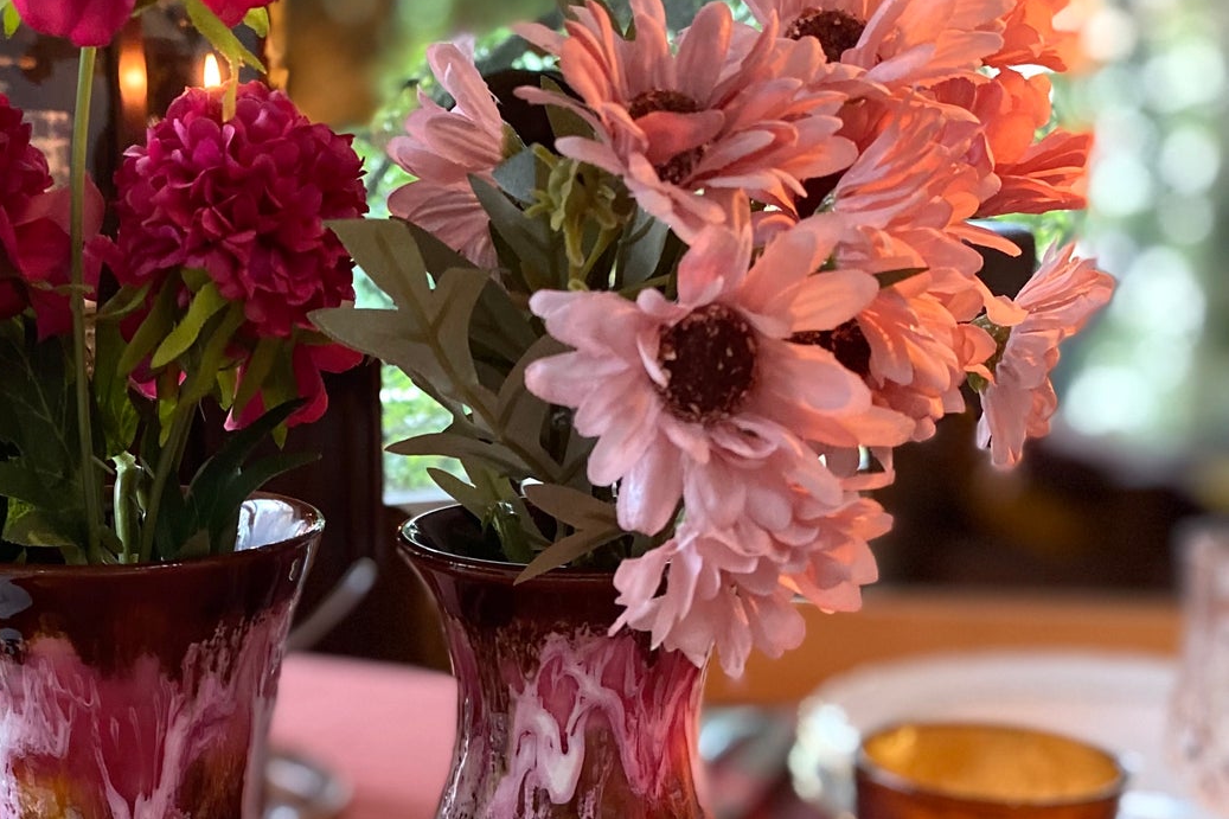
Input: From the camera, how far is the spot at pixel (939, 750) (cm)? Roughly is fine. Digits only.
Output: 77
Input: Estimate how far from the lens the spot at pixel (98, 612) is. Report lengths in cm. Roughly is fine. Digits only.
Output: 56
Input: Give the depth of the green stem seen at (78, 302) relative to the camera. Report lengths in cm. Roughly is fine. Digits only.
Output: 55
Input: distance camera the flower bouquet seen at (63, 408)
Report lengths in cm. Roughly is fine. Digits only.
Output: 57
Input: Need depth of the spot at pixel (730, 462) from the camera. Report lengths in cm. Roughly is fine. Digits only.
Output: 50
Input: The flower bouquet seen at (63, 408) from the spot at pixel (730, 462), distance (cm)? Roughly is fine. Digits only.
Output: 16
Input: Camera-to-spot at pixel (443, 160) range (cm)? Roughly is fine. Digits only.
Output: 54
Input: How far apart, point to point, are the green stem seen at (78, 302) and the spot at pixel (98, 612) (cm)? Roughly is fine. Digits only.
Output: 7
